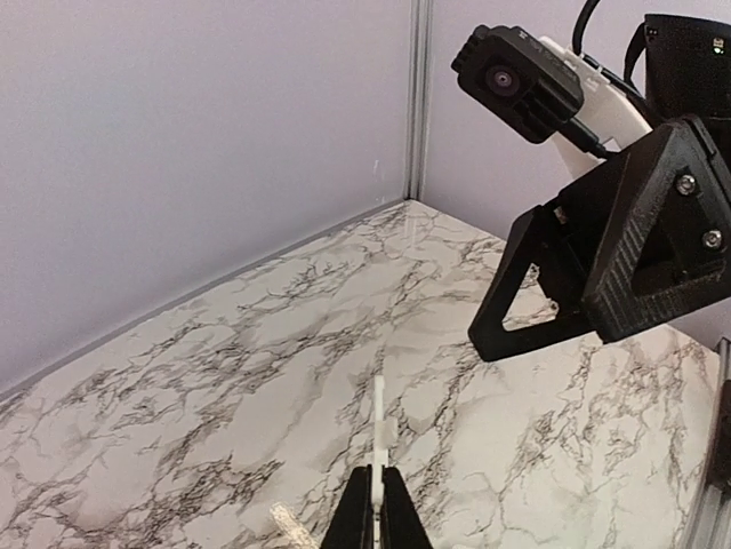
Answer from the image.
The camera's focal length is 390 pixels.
From the viewpoint of this photo, the spot at pixel (216, 65) is 46.4 cm away.
The photo places the spot at pixel (528, 129) at a depth of 15.3 cm.
Along the camera's viewing axis, the spot at pixel (660, 389) is 41.0 cm out.
